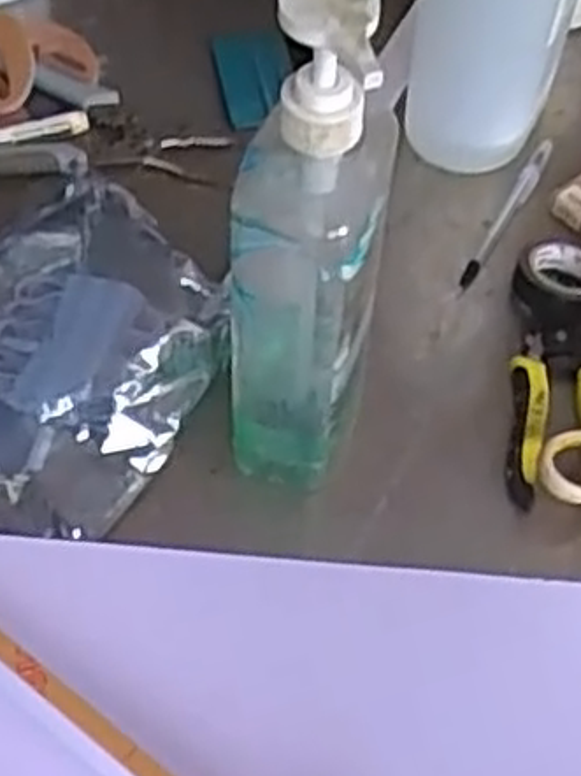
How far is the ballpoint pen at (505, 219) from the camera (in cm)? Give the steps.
Edges: (550, 139), (463, 292)
Physical size across the line of sight ≈ 11.7 cm
Size in pixels = √((550 − 463)² + (292 − 139)²) = 176 px
Focal length ≈ 1170 px
Depth = focal length × physical size ÷ size in pixels = 1170 × 11.7 ÷ 176 = 77.8 cm
